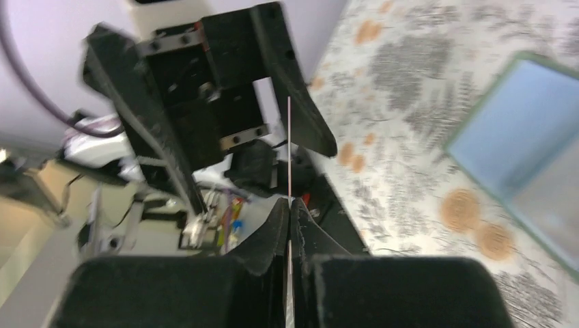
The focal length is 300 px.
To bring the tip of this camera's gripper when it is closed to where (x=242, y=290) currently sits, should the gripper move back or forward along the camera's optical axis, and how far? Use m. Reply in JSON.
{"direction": "back", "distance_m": 0.113}

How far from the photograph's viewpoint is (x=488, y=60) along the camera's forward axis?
277 mm

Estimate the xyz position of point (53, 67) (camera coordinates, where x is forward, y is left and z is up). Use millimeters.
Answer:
(632, 517, 217)

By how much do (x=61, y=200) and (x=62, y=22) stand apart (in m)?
0.455

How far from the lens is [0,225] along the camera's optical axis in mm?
2136

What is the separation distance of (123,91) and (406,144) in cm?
29.6

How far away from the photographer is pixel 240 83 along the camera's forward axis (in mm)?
217

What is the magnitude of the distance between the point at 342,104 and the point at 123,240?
27.44 inches

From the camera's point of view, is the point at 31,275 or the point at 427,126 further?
the point at 31,275

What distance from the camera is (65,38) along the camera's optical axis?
0.608 meters

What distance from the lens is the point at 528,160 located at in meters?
0.218

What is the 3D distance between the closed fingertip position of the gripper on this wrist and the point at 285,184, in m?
0.361

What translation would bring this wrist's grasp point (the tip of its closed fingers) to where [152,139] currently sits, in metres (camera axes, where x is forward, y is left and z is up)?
(0.012, 0.076, 0.033)

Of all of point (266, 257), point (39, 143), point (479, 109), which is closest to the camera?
point (266, 257)

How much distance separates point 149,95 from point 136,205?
74.1cm

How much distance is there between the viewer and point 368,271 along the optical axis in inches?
1.29

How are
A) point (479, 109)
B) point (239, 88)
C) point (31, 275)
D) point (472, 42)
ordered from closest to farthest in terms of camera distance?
point (239, 88) < point (479, 109) < point (472, 42) < point (31, 275)

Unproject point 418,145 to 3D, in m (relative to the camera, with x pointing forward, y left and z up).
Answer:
(0.333, -0.143, 0.025)

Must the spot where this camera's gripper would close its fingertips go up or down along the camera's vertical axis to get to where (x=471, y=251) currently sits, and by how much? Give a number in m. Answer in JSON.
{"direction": "down", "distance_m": 0.053}

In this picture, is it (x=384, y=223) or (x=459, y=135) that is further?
(x=384, y=223)

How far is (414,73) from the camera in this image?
36.6 cm

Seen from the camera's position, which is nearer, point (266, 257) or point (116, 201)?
point (266, 257)

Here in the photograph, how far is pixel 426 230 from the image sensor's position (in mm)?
296

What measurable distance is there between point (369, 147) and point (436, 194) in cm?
13.7

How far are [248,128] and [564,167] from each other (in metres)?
0.225

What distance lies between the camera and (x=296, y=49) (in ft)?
2.353

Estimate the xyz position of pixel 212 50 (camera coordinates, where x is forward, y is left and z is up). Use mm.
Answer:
(204, 55, 81)
